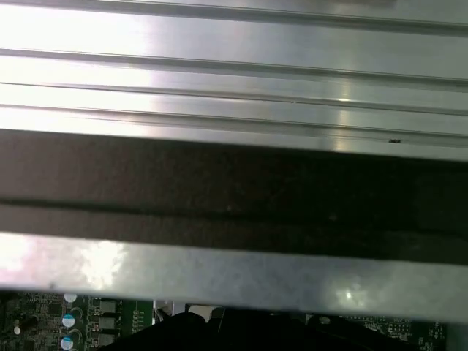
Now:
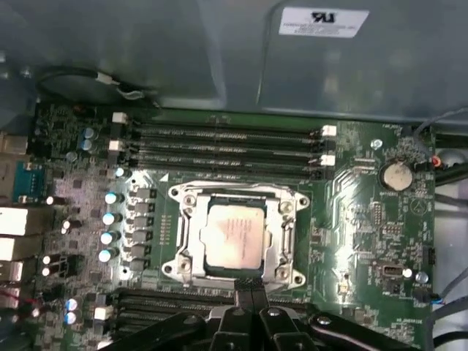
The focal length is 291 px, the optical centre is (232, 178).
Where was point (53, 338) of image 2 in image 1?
out of view
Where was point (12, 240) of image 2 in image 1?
out of view
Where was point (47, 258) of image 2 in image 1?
out of view
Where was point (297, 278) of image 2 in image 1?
out of view
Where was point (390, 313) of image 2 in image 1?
out of view
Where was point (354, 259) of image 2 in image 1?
out of view
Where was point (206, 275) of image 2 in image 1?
out of view
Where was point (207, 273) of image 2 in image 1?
out of view
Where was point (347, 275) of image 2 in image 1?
out of view
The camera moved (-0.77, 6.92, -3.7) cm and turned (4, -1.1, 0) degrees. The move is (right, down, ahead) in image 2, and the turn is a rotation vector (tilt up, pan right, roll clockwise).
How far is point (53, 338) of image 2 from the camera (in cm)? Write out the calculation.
Same point in image 1: out of view, so can't triangulate
Estimated depth ≈ 20.8 cm
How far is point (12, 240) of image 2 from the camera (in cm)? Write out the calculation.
Same point in image 1: out of view, so can't triangulate
Estimated depth ≈ 18.7 cm
